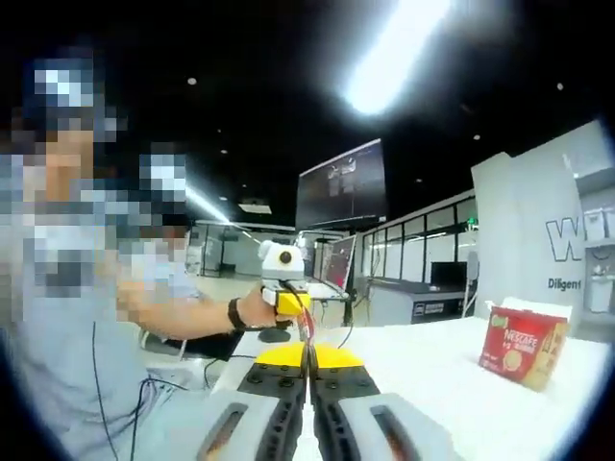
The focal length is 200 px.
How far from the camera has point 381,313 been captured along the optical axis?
2.58 metres

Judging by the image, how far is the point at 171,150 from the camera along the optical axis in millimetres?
2589

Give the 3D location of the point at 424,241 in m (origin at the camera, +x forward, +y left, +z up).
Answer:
(4.274, -2.750, 0.168)

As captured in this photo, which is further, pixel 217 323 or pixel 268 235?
pixel 268 235

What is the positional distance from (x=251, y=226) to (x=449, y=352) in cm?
530.7

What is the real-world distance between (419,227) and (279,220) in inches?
145.62

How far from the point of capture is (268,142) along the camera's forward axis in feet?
8.71

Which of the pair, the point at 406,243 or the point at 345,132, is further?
the point at 406,243

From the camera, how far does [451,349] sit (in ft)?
1.56

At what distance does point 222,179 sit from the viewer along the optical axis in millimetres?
3845

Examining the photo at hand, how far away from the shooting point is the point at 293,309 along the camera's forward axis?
30.8 centimetres

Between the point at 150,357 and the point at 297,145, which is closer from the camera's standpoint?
the point at 150,357

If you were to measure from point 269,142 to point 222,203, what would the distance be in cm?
326.8

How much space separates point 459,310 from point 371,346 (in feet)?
7.96

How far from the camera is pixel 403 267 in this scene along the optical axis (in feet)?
16.65

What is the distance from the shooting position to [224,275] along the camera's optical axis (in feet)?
16.07

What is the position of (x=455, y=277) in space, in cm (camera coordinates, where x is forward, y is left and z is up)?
(282.3, -253.0, -49.2)

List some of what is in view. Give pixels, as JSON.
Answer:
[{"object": "pouch", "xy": [307, 327]}]
